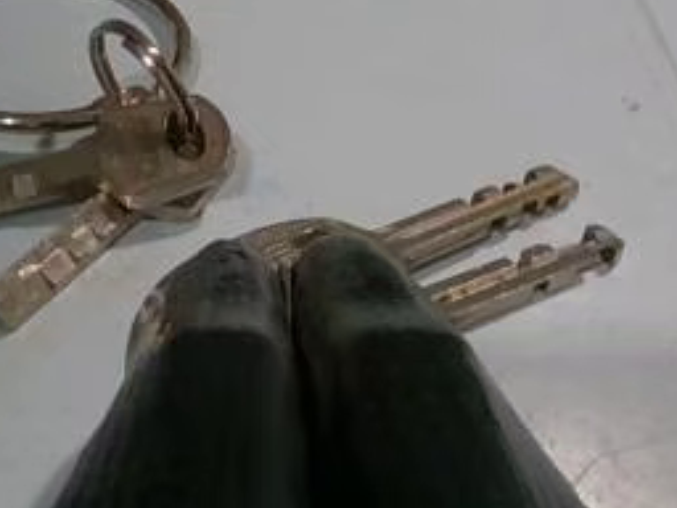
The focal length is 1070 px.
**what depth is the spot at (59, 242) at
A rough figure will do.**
approximately 0.12 meters

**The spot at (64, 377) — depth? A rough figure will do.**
approximately 0.11 meters

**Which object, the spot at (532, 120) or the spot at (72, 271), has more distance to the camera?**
the spot at (532, 120)

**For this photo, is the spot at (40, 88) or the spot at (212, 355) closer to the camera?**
the spot at (212, 355)

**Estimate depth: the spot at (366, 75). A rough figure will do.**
approximately 0.16 meters

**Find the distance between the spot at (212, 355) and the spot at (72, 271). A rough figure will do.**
approximately 0.05 meters

